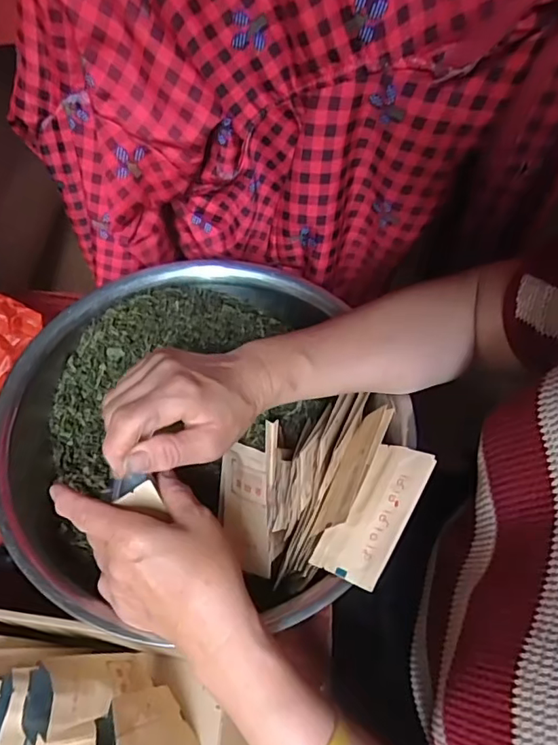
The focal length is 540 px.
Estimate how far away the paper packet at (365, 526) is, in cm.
39.7
